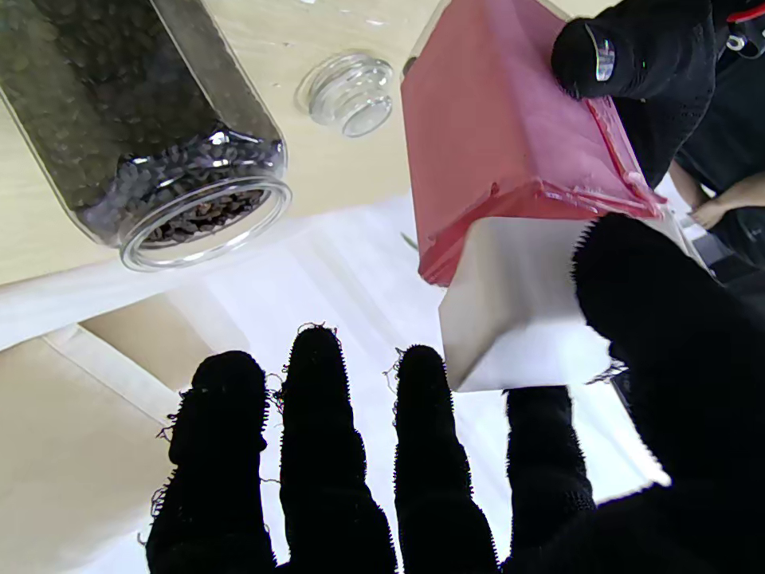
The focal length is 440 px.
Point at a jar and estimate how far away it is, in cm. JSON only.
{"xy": [154, 138], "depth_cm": 19.8}
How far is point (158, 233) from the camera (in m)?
0.239
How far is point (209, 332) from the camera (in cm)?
54.9
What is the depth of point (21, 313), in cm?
43.4
